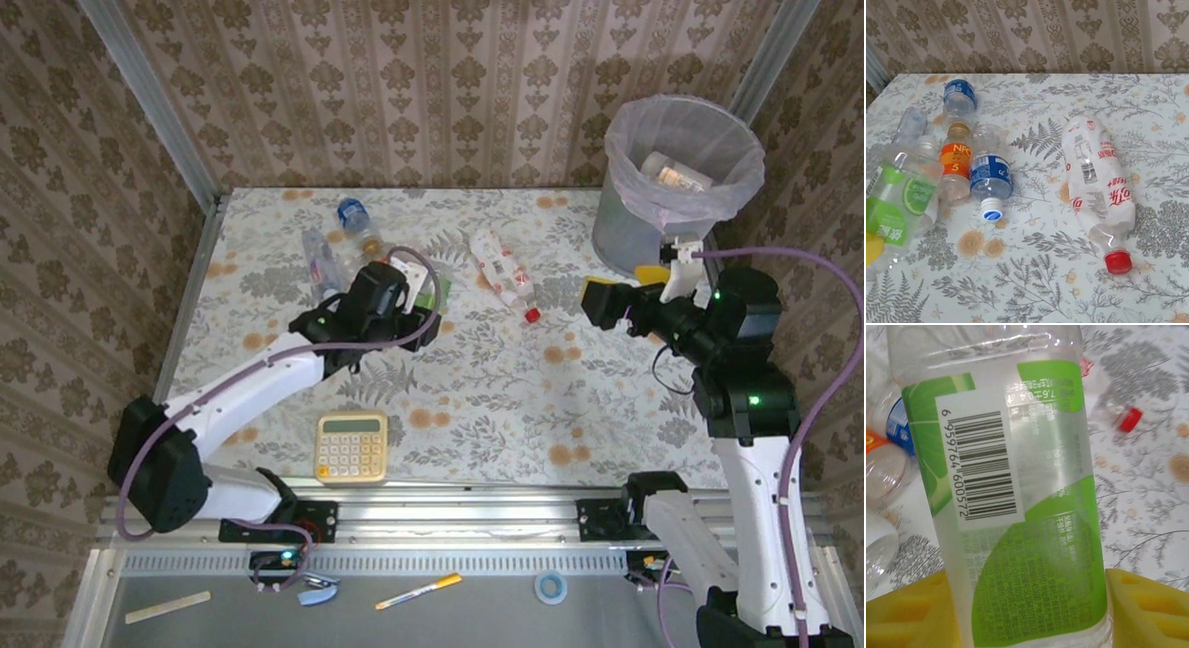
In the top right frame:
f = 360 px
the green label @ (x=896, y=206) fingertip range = 28.2 centimetres
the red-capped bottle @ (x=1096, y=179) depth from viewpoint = 49.8 centimetres
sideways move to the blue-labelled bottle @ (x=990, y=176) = 3.1 centimetres left
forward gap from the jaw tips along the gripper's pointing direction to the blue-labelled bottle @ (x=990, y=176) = 38.0 centimetres
